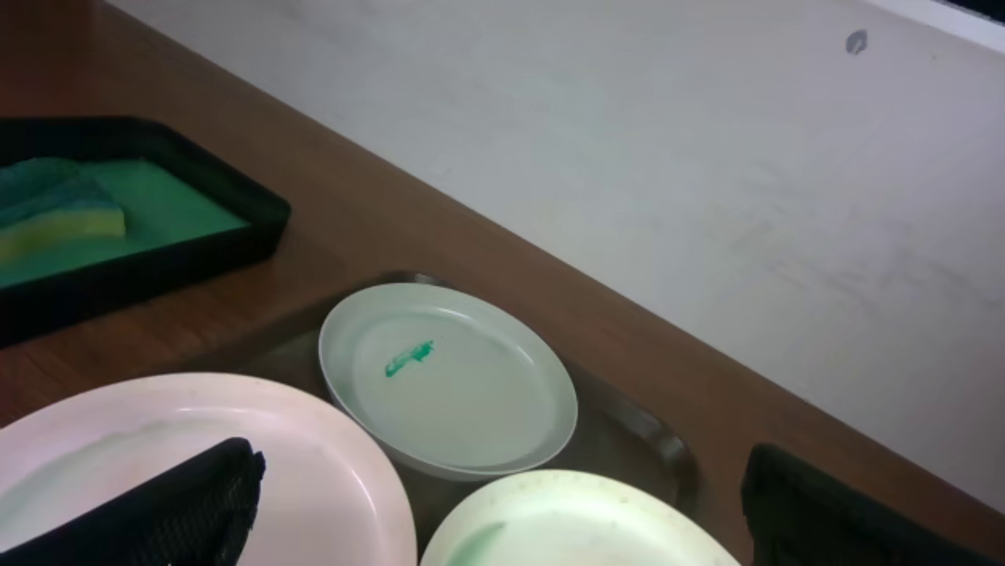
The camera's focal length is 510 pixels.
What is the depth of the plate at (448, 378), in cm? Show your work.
Physical span ~ 19.1 cm
Edge pixels: (325, 322), (565, 442)
Span in pixels = sqrt((565 - 325)**2 + (442 - 322)**2) = 268 px
Distance from the camera = focal length * physical span / span in pixels = 510 * 19.1 / 268 = 36.3 cm
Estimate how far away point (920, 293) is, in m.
0.529
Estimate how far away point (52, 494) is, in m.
0.216
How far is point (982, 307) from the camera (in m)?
0.512
